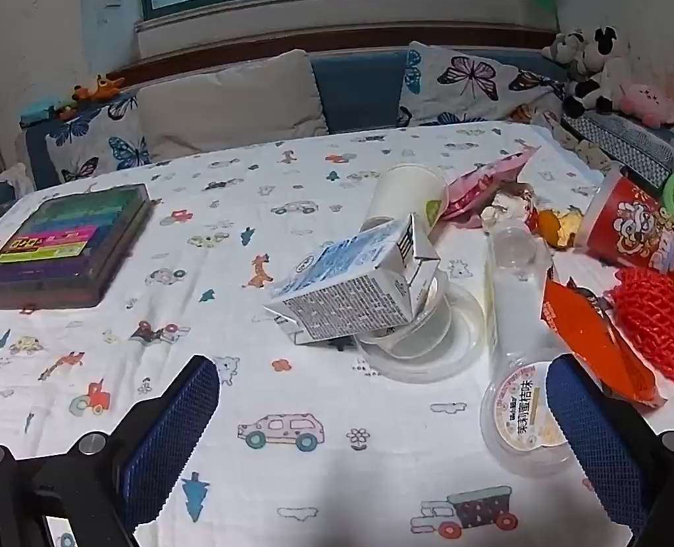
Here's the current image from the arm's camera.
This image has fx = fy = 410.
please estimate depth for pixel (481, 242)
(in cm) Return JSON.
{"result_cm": 38}
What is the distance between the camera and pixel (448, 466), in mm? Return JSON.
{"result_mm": 207}
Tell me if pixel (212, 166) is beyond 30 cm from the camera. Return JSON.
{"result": true}
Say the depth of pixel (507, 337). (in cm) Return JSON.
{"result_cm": 28}
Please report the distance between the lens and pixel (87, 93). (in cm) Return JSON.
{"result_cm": 124}
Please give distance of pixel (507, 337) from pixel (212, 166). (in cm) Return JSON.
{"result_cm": 52}
